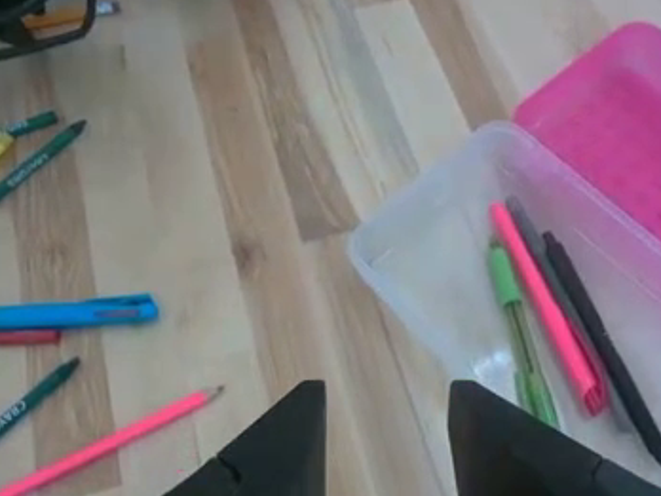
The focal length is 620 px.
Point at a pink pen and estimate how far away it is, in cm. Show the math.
Pixel: (584, 381)
Opposite edges: (496, 204), (600, 412)
Size in the image = √((600 − 496)² + (412 − 204)²) = 233 px
Physical size ≈ 13.4 cm
Depth = focal length × physical size ÷ size in the image = 620 × 13.4 ÷ 233 = 35.7 cm
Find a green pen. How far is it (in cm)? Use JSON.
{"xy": [14, 415], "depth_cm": 34.6}
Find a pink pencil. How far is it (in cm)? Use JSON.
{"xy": [183, 407], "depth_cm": 34.5}
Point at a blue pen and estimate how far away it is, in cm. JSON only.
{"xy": [124, 310], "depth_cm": 36.4}
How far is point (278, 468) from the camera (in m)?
0.072
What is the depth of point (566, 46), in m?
0.444
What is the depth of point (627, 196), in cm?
38.9
